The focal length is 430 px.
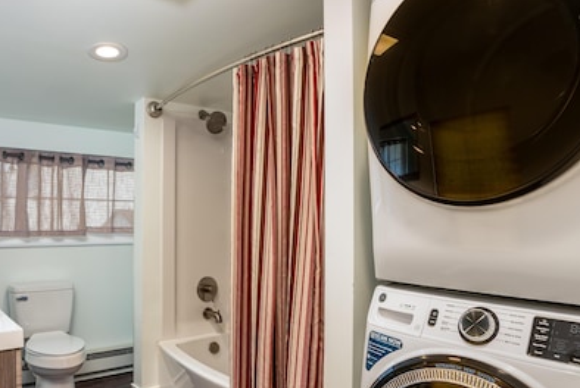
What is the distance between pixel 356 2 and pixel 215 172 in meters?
1.87

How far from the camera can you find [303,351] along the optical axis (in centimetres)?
155

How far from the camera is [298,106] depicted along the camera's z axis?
1.69 metres

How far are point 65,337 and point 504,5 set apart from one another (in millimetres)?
3022

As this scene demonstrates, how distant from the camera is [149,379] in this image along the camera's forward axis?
8.75 ft

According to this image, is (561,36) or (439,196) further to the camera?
(439,196)

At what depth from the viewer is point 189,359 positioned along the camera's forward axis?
251cm

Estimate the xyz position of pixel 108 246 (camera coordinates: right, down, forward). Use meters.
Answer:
(-1.59, 0.46, 3.50)

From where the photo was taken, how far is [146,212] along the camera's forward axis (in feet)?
8.93

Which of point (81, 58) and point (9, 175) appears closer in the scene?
point (81, 58)

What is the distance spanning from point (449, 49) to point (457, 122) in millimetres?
184

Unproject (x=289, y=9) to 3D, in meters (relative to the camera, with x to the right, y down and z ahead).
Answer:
(-0.02, -0.74, 1.78)

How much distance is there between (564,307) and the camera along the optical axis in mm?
1014

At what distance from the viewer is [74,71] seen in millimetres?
2237

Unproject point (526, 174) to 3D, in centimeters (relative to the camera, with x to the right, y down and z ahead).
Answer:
(50, -4, 102)

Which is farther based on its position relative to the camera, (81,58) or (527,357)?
(81,58)

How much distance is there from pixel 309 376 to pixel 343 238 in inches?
21.0

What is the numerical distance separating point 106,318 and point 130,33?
254 centimetres

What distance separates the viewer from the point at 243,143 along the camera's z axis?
6.27 ft

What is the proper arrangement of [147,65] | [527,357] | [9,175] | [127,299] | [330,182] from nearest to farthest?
[527,357] < [330,182] < [147,65] < [9,175] < [127,299]

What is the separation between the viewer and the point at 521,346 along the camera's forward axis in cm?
99

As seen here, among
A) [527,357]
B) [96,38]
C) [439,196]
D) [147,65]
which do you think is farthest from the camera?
[147,65]

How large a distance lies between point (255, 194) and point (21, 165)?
231 centimetres
